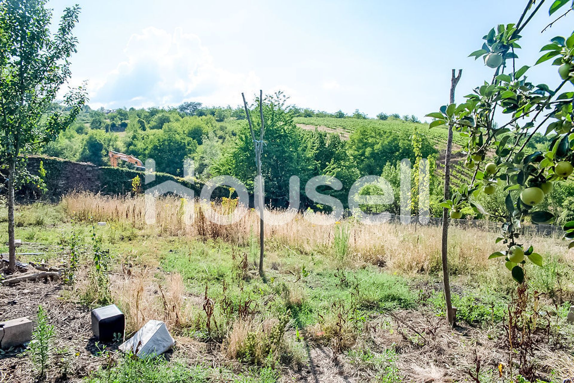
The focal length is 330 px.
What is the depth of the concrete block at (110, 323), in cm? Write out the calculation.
Opposite edges: (108, 305), (108, 341)
Physical span ≈ 31.4 cm
Span in the image = 341 − 305 = 36 px
Distance from the camera = focal length × physical span ÷ span in the image = 330 × 31.4 ÷ 36 = 287.8 cm
